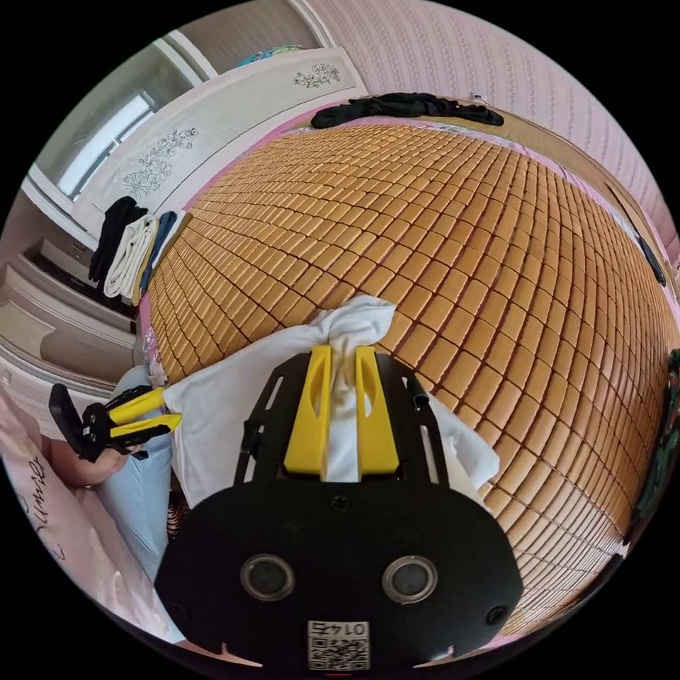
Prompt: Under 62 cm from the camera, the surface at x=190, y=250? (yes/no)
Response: Yes

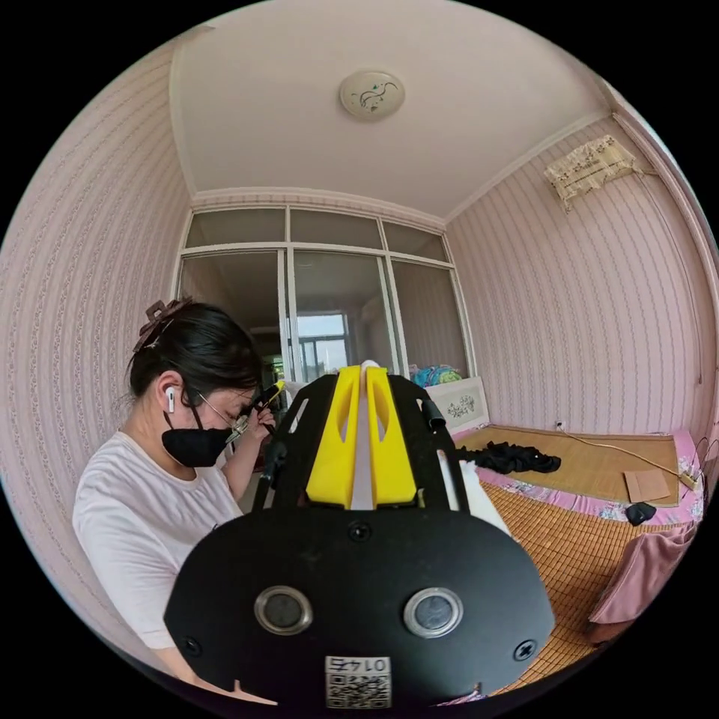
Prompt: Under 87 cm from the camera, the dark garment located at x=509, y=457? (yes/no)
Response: No

